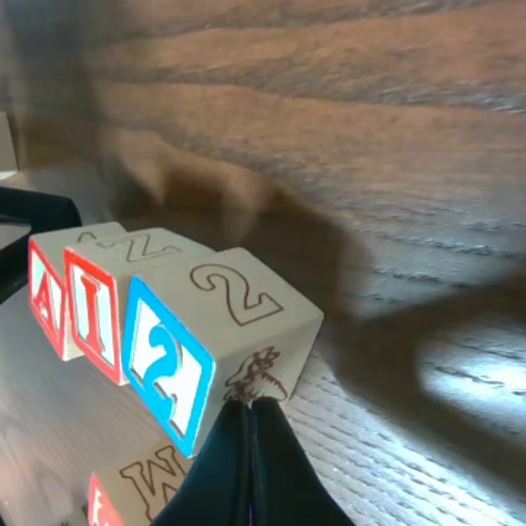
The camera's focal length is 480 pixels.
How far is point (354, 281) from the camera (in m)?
0.094
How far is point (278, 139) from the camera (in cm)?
10.1
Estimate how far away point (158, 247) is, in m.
0.125
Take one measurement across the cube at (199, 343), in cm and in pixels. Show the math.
Physical span ≈ 4.2 cm
Edges: (132, 384), (292, 287)
Span in the image = √((292 − 132)² + (384 − 287)²) = 187 px
